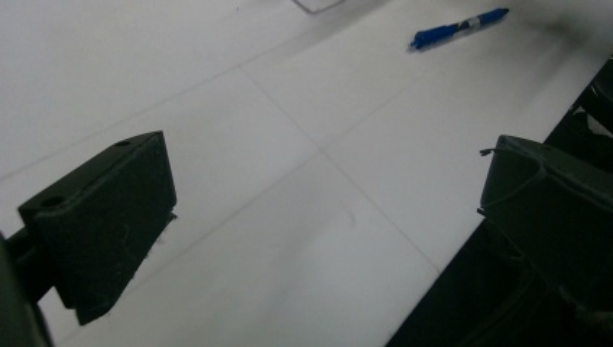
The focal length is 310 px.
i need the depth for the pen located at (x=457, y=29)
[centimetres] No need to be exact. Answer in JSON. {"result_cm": 30}
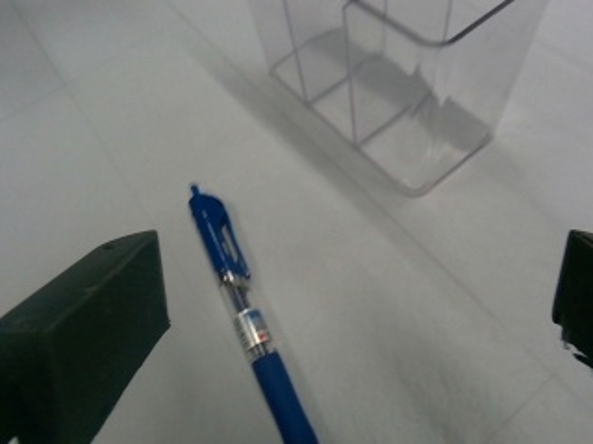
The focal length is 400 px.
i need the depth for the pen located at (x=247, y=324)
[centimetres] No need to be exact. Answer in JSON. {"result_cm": 17}
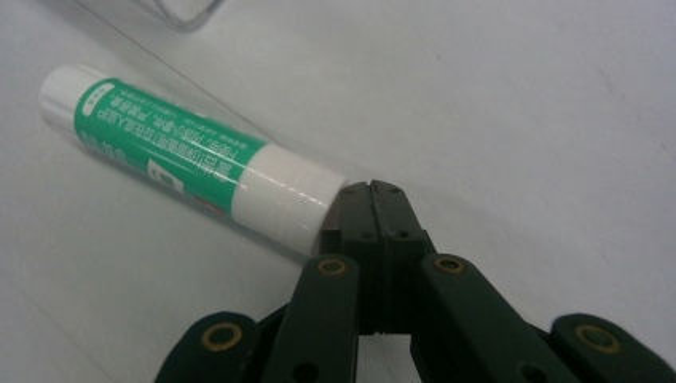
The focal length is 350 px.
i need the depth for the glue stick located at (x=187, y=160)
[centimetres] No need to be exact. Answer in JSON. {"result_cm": 11}
